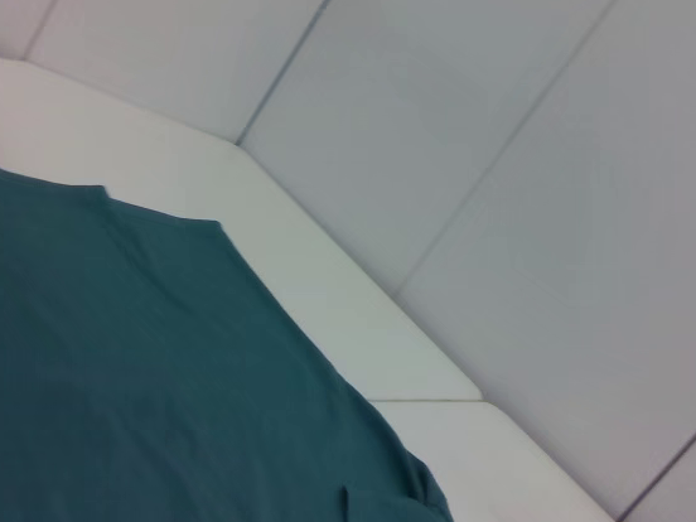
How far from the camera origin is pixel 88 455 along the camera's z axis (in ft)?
1.398

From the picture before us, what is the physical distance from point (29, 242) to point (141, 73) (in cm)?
53.9

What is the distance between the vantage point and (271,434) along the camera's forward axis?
563mm

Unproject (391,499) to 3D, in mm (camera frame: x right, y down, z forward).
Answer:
(32, 179, 582)

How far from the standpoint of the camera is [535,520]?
0.731 m

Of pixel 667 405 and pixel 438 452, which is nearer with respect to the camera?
pixel 438 452

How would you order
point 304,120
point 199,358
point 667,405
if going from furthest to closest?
point 304,120, point 667,405, point 199,358

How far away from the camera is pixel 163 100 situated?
1.110 m

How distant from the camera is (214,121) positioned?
1.200m

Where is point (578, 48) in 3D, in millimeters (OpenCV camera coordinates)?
(282, -261, 959)

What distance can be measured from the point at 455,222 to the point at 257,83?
41.0 centimetres

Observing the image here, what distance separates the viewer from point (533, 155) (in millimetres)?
976

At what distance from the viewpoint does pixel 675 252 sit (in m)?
0.868

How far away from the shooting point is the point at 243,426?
1.796ft

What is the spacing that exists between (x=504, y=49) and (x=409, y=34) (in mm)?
153

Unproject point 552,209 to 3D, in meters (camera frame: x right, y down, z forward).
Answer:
(0.250, -0.063, 0.953)

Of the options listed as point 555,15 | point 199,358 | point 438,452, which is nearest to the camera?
point 199,358

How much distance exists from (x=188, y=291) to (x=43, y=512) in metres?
0.319

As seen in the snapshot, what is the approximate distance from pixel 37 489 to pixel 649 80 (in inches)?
31.33

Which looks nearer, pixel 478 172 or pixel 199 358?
pixel 199 358

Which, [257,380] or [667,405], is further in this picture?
[667,405]

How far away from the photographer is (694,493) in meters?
0.828

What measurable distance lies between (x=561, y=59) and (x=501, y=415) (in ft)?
1.457
